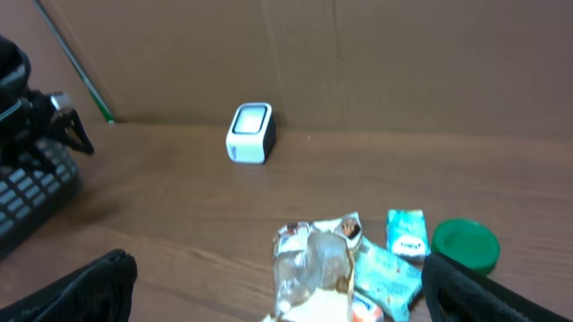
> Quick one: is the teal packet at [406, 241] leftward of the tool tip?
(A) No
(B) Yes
(A)
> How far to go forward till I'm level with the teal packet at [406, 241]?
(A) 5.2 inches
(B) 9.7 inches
(B)
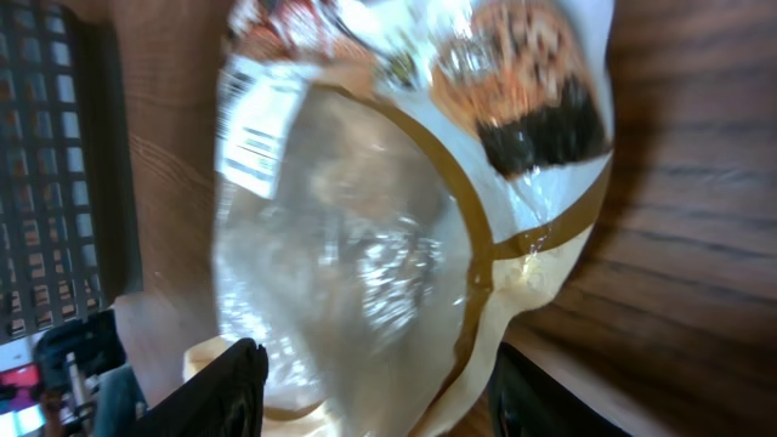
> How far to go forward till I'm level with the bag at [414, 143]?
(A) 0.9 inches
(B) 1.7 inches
(B)
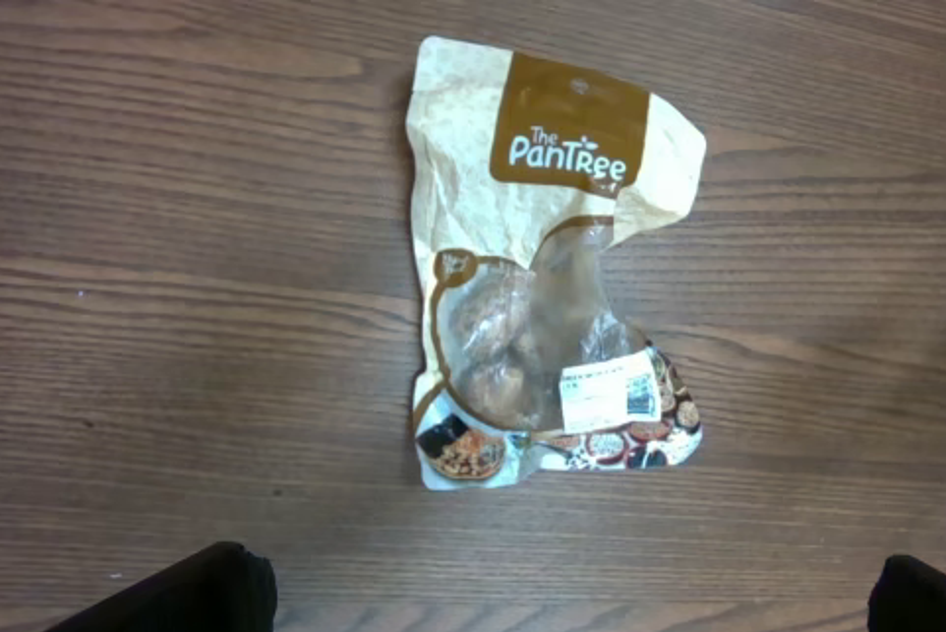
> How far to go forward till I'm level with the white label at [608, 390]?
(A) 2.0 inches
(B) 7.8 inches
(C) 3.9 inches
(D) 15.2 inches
(B)
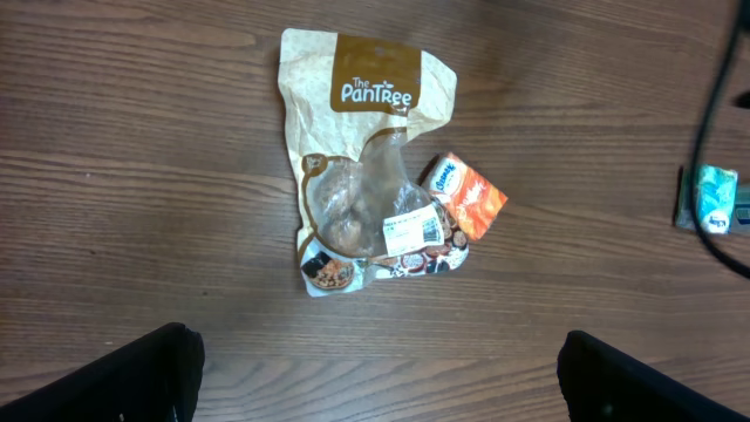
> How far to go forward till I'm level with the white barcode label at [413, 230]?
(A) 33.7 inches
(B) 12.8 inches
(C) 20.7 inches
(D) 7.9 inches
(D)
